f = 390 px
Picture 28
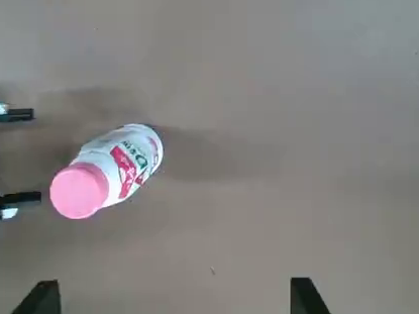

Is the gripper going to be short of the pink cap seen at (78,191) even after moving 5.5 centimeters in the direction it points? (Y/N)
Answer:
Y
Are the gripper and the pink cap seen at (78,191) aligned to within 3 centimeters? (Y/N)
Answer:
N
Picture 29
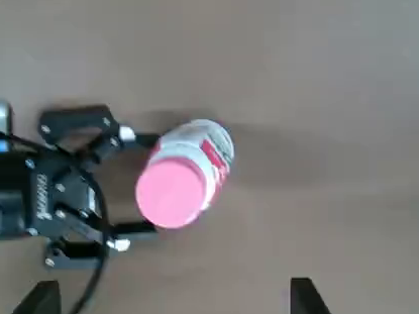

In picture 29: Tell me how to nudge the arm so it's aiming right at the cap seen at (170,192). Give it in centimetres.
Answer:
0.9 centimeters to the left, 2.1 centimeters up
